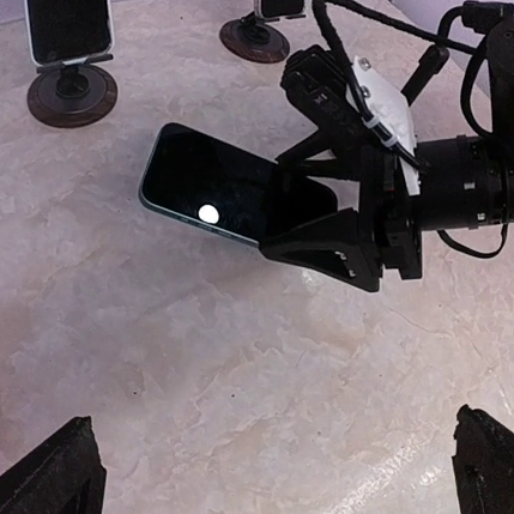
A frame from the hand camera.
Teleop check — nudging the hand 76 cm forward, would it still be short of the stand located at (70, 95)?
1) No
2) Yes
1)
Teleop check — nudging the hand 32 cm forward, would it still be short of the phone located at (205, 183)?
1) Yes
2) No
2)
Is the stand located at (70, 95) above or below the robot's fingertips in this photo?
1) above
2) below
1)
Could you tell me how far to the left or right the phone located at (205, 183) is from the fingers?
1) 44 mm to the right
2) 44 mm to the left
2)
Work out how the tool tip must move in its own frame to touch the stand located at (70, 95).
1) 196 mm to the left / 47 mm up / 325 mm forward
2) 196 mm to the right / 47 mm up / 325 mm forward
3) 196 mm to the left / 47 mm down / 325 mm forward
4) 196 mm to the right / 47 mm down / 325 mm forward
1)
